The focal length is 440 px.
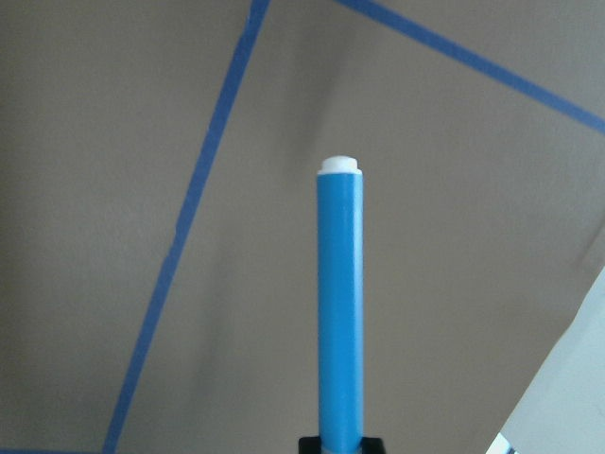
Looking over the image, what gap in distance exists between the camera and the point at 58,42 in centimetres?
24.4

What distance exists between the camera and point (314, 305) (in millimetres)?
362

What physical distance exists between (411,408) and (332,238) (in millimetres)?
368

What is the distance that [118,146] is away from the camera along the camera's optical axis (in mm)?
273

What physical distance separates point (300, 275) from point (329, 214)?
0.21 m

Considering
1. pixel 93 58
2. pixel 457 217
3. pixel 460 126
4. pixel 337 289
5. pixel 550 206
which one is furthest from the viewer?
pixel 550 206

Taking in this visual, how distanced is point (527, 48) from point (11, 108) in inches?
13.78

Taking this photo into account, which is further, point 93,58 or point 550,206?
point 550,206

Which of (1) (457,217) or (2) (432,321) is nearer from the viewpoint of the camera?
(1) (457,217)

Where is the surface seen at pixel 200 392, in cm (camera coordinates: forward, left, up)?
(36.4, 8.5, -14.0)

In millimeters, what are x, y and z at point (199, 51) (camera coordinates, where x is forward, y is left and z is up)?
(266, 63, 106)

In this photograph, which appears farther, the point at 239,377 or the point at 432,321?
the point at 432,321

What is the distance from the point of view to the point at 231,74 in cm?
27.6

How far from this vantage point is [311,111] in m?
0.30

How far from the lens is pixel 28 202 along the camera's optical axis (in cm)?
27.2

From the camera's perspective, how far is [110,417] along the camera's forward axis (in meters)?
0.35

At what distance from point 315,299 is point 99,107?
211 mm

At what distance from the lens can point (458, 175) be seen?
35.2 cm

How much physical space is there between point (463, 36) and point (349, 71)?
3.49 inches

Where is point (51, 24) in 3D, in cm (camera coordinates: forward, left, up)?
(24.0, 13.9, 11.1)

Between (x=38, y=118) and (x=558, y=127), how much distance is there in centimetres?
38.3

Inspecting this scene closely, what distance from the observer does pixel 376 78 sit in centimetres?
30.3

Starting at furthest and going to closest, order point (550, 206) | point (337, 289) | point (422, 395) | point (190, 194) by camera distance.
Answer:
point (422, 395)
point (550, 206)
point (190, 194)
point (337, 289)
